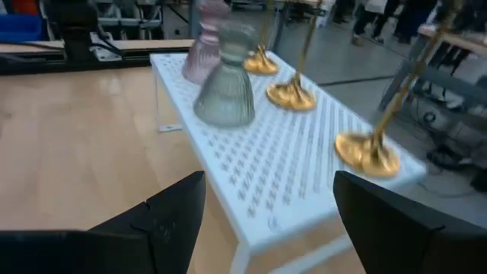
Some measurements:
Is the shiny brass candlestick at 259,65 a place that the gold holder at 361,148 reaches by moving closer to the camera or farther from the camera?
Farther.
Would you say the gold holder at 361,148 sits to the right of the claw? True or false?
True.
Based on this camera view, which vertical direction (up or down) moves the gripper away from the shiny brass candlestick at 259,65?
Down.
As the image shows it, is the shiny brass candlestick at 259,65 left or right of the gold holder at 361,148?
Left.
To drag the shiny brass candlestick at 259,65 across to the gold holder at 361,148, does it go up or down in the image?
Down.
